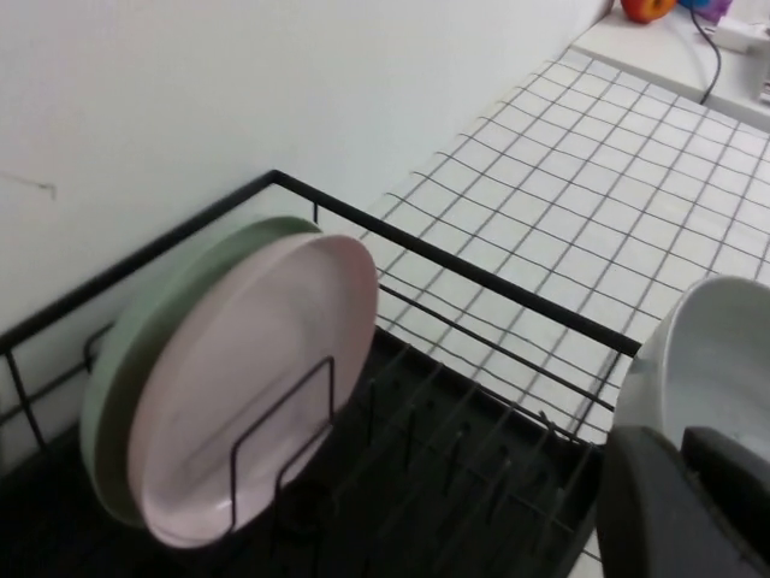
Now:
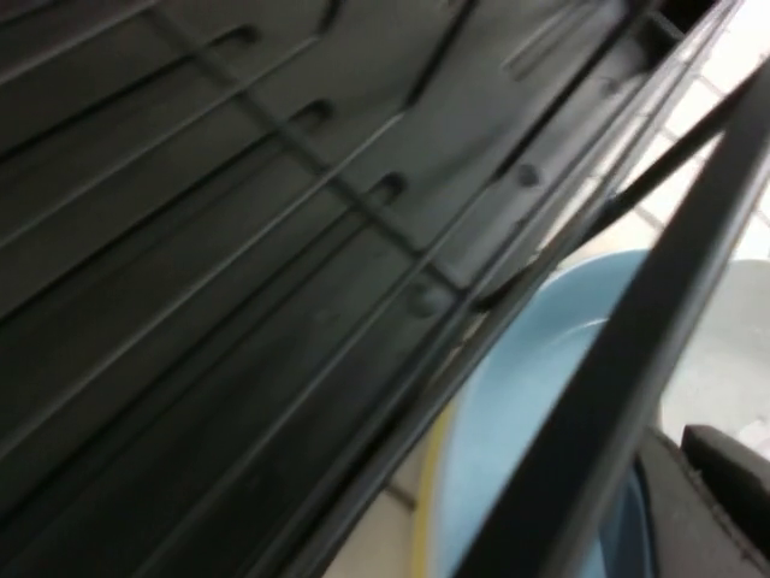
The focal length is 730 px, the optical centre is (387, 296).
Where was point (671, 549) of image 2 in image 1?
on the gripper
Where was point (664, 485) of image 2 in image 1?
on the gripper
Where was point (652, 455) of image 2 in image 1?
on the gripper
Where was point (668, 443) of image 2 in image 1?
on the gripper
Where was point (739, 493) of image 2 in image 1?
on the gripper
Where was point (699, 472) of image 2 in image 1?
on the gripper
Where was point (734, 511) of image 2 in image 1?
on the gripper
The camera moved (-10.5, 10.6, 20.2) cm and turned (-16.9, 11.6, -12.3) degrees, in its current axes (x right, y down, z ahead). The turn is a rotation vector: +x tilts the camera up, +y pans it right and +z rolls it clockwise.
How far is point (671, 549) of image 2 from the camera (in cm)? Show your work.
Match in image 1: it moves with the camera, so can't triangulate
Estimated depth ≈ 7.9 cm
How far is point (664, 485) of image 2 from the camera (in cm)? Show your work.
Match in image 1: it moves with the camera, so can't triangulate
Estimated depth ≈ 9.3 cm
